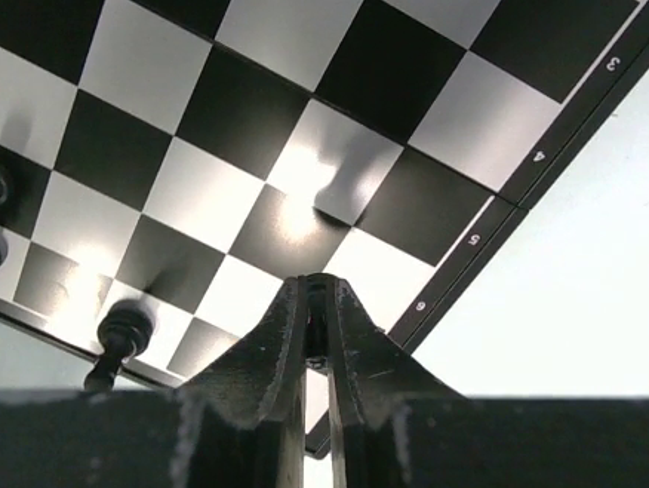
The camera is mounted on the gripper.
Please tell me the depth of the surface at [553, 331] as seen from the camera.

The camera is 218mm from the surface at [553, 331].

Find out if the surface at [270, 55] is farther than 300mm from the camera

no

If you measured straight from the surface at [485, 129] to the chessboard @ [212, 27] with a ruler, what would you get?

It comes to 83mm.

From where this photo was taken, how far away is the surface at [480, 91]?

162mm from the camera.

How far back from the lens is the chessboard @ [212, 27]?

Around 159mm.

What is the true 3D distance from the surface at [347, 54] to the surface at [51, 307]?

Estimated: 147mm.

